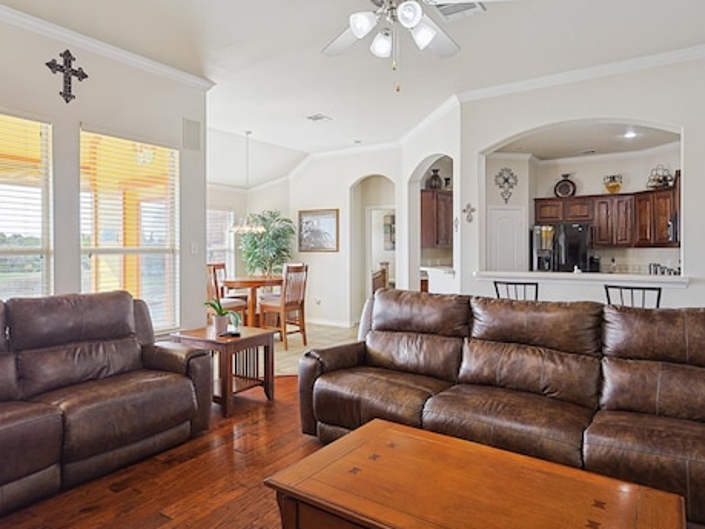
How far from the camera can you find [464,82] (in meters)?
4.67

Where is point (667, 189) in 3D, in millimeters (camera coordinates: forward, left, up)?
(6921, -4813, 1144)

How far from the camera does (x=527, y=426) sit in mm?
2271

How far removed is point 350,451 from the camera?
195 cm

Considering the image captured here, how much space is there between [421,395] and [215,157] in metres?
6.18

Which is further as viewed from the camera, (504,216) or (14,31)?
(504,216)

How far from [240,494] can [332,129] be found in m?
5.18

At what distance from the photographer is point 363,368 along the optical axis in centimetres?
324

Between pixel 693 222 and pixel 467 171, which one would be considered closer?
pixel 693 222

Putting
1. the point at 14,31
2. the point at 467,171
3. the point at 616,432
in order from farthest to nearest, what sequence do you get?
the point at 467,171
the point at 14,31
the point at 616,432

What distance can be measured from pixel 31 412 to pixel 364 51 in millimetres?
3525

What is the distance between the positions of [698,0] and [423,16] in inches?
87.3

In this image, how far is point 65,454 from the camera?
2.51 meters

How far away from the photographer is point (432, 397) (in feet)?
8.66

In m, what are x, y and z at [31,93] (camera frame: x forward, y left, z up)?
(3.52, 2.42, 1.30)

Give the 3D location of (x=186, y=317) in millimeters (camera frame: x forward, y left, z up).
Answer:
(4680, 1651, -523)

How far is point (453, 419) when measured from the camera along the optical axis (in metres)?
2.46

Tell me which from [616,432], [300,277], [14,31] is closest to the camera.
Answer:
[616,432]

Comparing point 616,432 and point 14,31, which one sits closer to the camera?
point 616,432

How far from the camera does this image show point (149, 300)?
14.5 feet

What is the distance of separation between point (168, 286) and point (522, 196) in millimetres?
5946

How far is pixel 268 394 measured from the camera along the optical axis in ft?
13.1

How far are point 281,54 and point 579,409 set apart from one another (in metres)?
3.57
